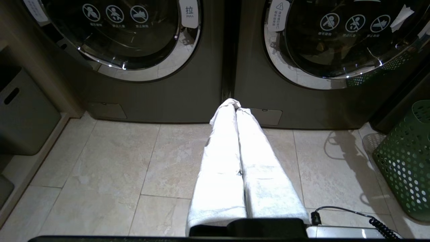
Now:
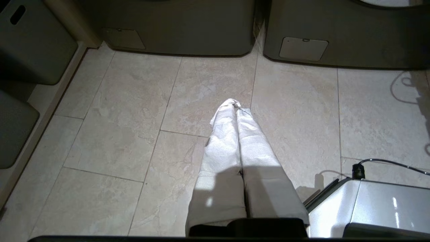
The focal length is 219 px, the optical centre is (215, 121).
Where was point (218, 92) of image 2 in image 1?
[194, 155]
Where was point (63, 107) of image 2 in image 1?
[40, 176]
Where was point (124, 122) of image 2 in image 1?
[104, 188]
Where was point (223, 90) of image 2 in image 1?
[198, 153]
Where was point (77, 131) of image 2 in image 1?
[53, 201]
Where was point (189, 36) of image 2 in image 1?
[167, 108]
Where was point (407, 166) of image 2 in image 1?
[356, 212]
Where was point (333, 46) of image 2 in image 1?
[286, 114]
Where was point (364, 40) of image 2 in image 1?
[308, 109]
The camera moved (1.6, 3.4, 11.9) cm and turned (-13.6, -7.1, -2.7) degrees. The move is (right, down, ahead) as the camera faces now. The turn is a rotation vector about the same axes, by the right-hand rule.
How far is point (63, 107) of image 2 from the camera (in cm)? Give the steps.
Match in image 1: (40, 176)
Lens distortion: small
Without the rotation = (40, 176) rotated by (13.6, 7.1, 2.7) degrees = (83, 114)
Parallax in x = 83 - 63 = 20 px
Pixels from centre = 83 - 215 = -132 px
Depth = (focal length * move right - pixels from centre * move ahead) / parallax = (219 * 1.6 - (-132) * 11.9) / 20 = (350.4 - (-1570.8)) / 20 = 1921.2 / 20 = 96.1 cm
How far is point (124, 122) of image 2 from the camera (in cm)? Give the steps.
Match in image 1: (104, 188)
Lens distortion: small
Without the rotation = (104, 188) rotated by (13.6, 7.1, 2.7) degrees = (138, 128)
Parallax in x = 138 - 124 = 14 px
Pixels from centre = 138 - 215 = -77 px
Depth = (focal length * move right - pixels from centre * move ahead) / parallax = (219 * 1.6 - (-77) * 11.9) / 14 = (350.4 - (-916.3)) / 14 = 1266.7 / 14 = 90.5 cm
